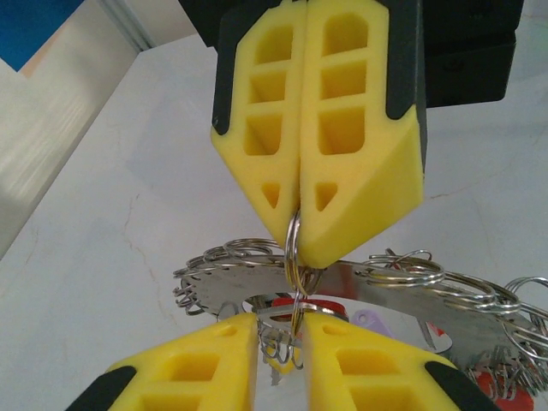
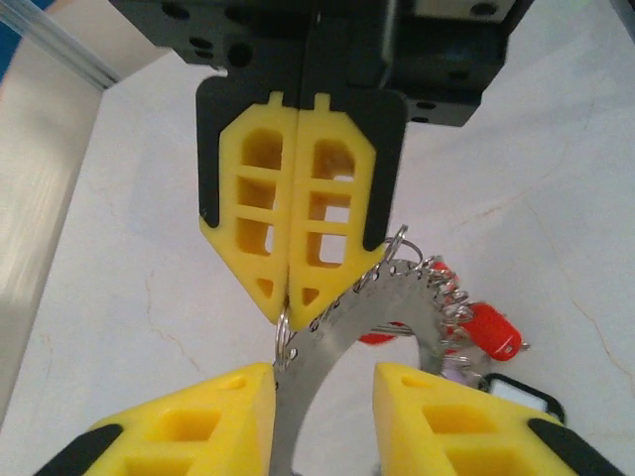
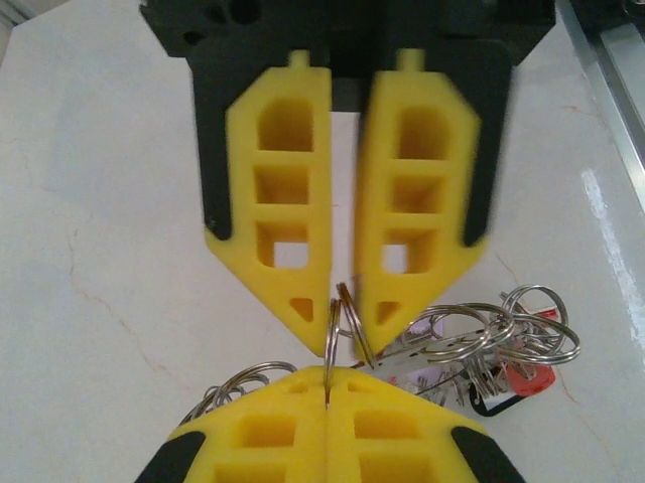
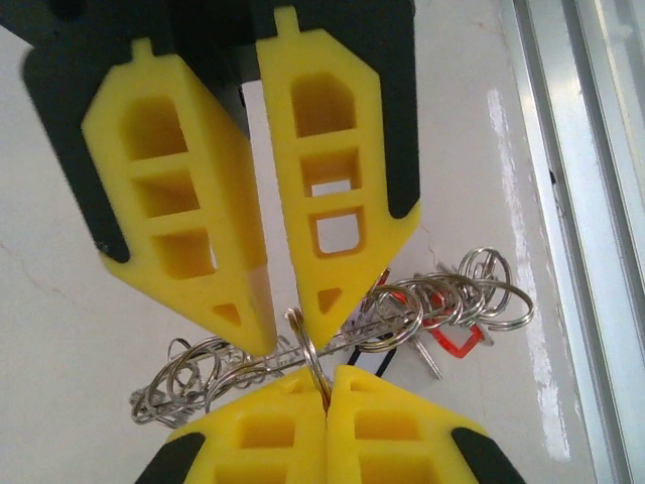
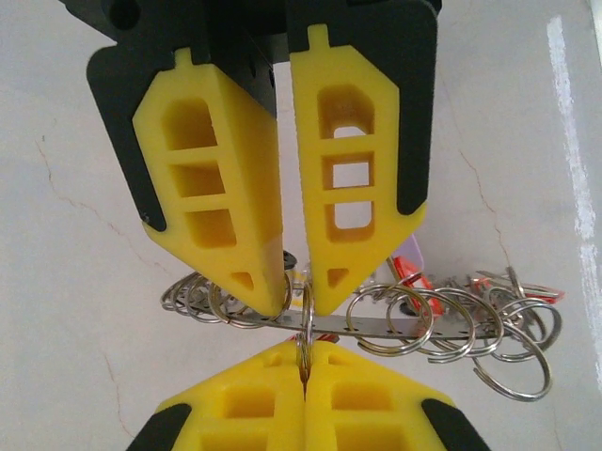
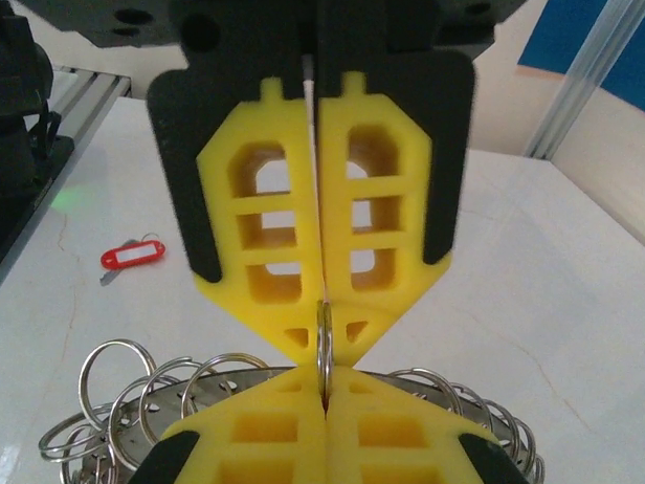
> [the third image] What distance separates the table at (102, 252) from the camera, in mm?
The camera sees the table at (102, 252) at a depth of 386 mm.
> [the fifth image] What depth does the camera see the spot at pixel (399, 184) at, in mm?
The distance from the camera to the spot at pixel (399, 184) comes out to 75 mm.
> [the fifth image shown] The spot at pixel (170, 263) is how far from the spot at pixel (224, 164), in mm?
The spot at pixel (224, 164) and the spot at pixel (170, 263) are 274 mm apart.
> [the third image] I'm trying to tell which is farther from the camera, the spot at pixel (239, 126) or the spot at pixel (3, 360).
Of the two, the spot at pixel (239, 126) and the spot at pixel (3, 360), the farther is the spot at pixel (3, 360).
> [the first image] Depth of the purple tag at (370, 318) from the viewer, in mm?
The photo places the purple tag at (370, 318) at a depth of 243 mm.
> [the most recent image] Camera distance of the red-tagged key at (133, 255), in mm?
Relative to the camera, the red-tagged key at (133, 255) sits at a depth of 328 mm.
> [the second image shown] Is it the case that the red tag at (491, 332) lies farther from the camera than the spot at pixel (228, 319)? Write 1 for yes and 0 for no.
0
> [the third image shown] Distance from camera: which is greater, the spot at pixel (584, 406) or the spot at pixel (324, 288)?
Between the spot at pixel (584, 406) and the spot at pixel (324, 288), the object deeper in the scene is the spot at pixel (584, 406).
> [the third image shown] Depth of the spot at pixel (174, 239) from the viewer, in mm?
The camera sees the spot at pixel (174, 239) at a depth of 359 mm.
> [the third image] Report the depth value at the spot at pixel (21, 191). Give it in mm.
The depth of the spot at pixel (21, 191) is 469 mm.
